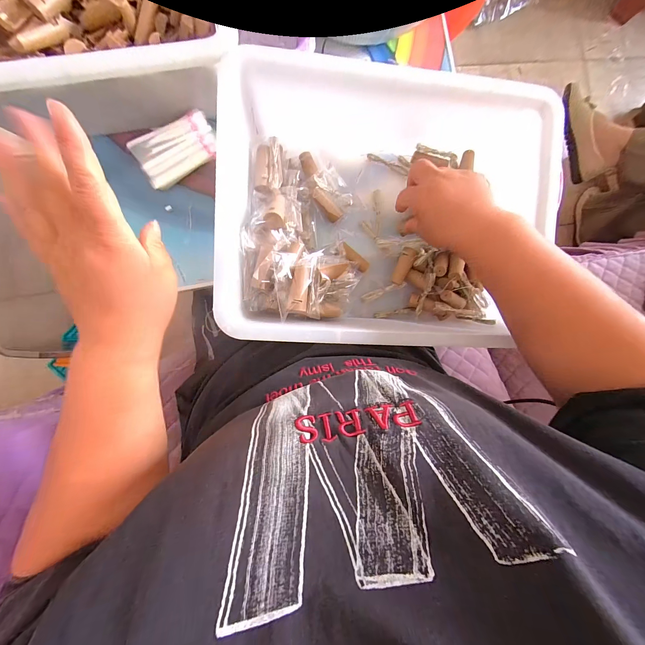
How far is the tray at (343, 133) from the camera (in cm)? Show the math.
Edges: (216, 195), (560, 195)
Physical size ≈ 42.3 cm
Size in the image = 560 − 216 = 344 px
Focal length ≈ 290 px
Depth = focal length × physical size ÷ size in the image = 290 × 42.3 ÷ 344 = 35.7 cm
